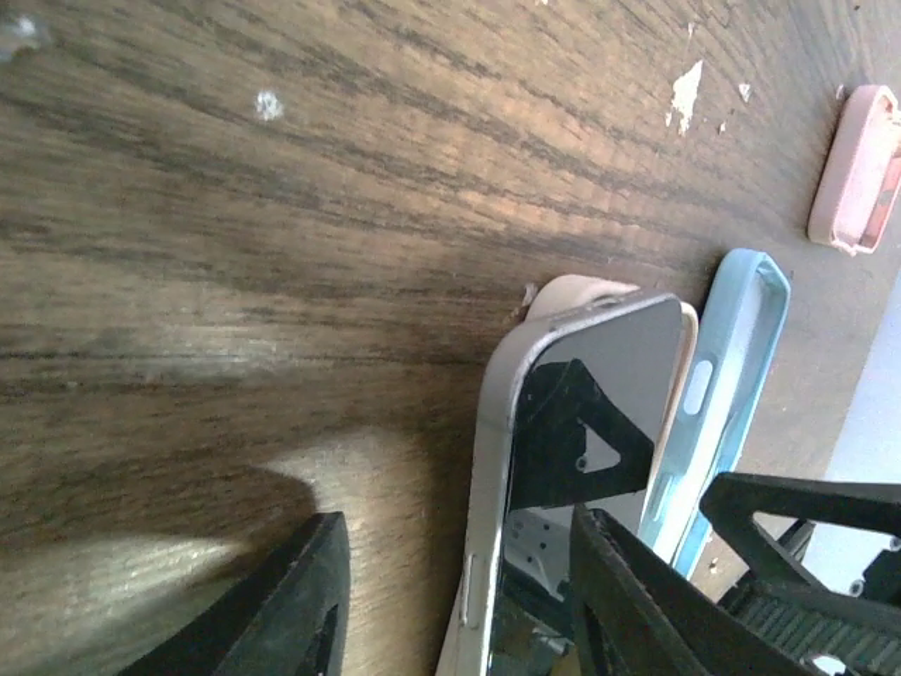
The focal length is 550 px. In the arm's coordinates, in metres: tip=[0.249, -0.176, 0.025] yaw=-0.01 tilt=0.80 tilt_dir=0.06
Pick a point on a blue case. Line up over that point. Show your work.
Blue case: pixel (724, 418)
Spot straight below the gripper: (391, 497)
Gap right in the picture ≈ 0.184 m
Gap up in the picture ≈ -0.058 m (measured in the arm's xy plane; from this camera angle, the point appears above the landing spot)
Picture right, in the arm's axes = (cos(yaw), sin(yaw)) = (cos(-0.01), sin(-0.01)) = (1.000, -0.010)
Picture up, in the arm's axes = (-sin(yaw), cos(yaw)) = (0.010, 1.000)
Move = gap right × picture right + gap up × picture up = 0.184 × (1.000, -0.010) + (-0.058) × (0.010, 1.000) = (0.183, -0.060) m
Goal = tip + move = (0.249, -0.176) + (0.183, -0.060) = (0.432, -0.236) m
Distance to move = √(0.183² + (-0.060)²) = 0.193 m
Lined up before the move (within 0.02 m)? 0.193 ≥ 0.02, so no
